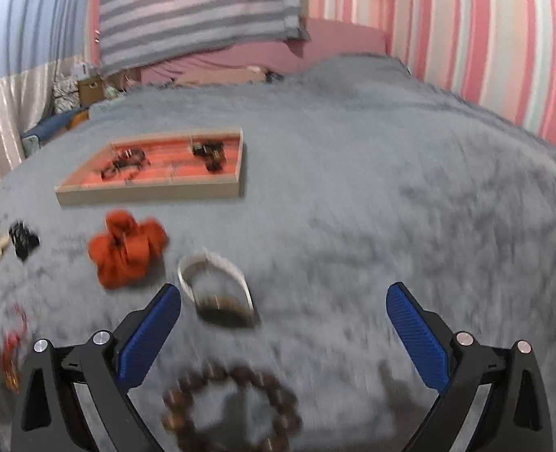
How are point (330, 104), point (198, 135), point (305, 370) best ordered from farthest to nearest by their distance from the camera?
point (330, 104) > point (198, 135) > point (305, 370)

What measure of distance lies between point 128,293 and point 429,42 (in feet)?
5.904

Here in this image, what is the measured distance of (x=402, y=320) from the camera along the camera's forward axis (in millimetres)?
91

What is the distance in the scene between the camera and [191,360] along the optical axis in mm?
176

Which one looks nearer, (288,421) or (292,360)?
(288,421)

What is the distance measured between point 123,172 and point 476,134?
0.698 meters

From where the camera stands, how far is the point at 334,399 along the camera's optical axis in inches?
5.97

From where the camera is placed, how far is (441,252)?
0.253 meters

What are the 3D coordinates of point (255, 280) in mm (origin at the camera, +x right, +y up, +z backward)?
(-22, -53, -242)

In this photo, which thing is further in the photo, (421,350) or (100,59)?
(100,59)

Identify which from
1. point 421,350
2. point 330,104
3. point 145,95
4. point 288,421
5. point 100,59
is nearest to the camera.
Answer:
point 421,350

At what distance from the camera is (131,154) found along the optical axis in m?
0.474

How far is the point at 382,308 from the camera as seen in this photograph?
21.8cm

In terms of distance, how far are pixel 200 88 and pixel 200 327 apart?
147.0 cm

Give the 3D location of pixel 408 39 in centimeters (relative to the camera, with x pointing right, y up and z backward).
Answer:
(93.0, 131.7, -123.0)

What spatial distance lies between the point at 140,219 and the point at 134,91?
5.943 feet

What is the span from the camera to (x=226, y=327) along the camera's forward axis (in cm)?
20.4

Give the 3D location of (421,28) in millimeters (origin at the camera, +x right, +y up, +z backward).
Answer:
(936, 1272, -1043)

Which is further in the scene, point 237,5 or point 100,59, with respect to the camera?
point 100,59

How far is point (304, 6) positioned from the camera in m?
1.418

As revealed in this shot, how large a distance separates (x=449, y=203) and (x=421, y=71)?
1478 millimetres

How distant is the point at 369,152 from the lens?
0.454 metres

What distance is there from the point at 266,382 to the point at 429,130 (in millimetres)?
523
